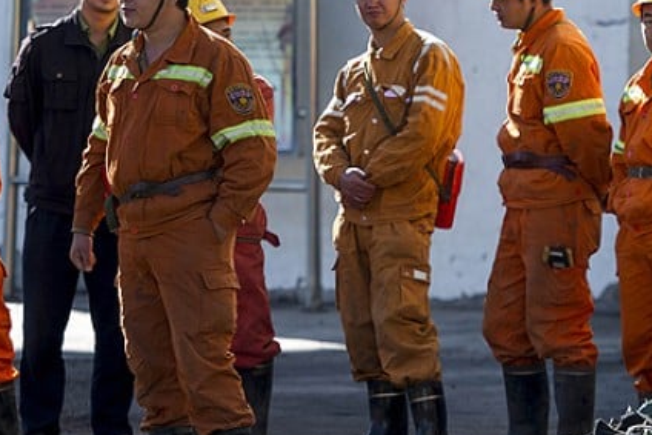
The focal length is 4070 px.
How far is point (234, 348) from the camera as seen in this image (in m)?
16.9

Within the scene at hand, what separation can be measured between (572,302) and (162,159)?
3.17 metres

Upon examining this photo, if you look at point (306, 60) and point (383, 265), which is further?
point (306, 60)

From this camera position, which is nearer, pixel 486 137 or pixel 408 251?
pixel 408 251

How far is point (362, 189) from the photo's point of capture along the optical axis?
16549mm

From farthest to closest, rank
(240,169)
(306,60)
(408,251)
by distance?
(306,60), (408,251), (240,169)

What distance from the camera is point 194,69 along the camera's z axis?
14176mm

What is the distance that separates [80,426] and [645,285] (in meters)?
3.97

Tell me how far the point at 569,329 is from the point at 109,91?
9.73ft

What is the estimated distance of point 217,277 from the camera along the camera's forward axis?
14.1 meters

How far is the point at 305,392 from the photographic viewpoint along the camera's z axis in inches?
839

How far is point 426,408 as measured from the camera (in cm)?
1663

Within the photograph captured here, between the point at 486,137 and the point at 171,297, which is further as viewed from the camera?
the point at 486,137

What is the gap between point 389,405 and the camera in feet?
55.8

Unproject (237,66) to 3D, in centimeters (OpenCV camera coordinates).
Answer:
(-31, -53, 1421)

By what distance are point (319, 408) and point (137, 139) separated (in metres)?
6.34

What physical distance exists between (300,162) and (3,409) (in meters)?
12.1

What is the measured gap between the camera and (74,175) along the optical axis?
57.7ft

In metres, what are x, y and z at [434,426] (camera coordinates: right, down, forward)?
(0.44, 0.85, 16.64)

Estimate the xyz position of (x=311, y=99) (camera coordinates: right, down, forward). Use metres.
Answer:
(-0.10, -0.79, 27.30)

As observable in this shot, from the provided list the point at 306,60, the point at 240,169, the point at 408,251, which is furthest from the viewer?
the point at 306,60

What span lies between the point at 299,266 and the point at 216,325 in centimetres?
1408

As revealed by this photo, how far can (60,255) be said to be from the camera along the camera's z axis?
17.7m
